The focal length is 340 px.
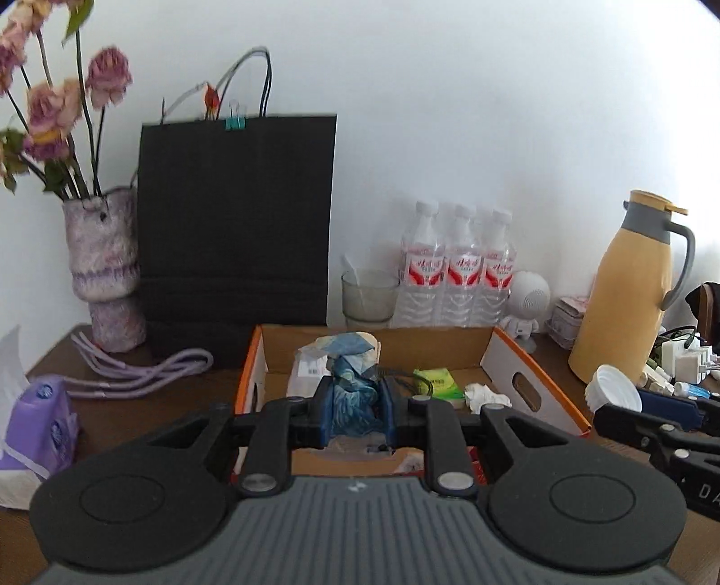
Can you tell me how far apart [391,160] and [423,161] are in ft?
0.160

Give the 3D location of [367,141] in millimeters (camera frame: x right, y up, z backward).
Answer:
(13, 234, -453)

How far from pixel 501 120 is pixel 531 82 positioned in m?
0.104

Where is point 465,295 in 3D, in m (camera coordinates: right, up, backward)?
(0.166, 0.009, -0.505)

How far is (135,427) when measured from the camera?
11.93 inches

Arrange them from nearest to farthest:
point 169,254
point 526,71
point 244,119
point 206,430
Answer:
point 206,430
point 244,119
point 169,254
point 526,71

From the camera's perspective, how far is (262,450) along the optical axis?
0.071m

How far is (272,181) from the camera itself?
1.179 ft

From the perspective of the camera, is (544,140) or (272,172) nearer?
(272,172)

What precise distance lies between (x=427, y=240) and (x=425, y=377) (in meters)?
0.193

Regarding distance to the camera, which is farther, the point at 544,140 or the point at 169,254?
the point at 544,140

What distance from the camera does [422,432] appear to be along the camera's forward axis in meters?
0.095

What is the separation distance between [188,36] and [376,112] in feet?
1.088

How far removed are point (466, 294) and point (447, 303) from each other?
0.034 metres

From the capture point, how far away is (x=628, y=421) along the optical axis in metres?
0.126

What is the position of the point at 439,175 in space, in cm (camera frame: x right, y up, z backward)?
(12.5, 19.4, -48.3)

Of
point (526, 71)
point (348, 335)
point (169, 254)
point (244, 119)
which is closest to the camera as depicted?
point (348, 335)

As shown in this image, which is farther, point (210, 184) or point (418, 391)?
point (418, 391)

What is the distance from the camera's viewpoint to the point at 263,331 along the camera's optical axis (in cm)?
40.9

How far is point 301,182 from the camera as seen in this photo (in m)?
0.359

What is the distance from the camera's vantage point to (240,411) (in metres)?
0.260

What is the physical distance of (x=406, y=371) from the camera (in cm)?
46.2

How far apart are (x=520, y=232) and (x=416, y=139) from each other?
0.243 meters
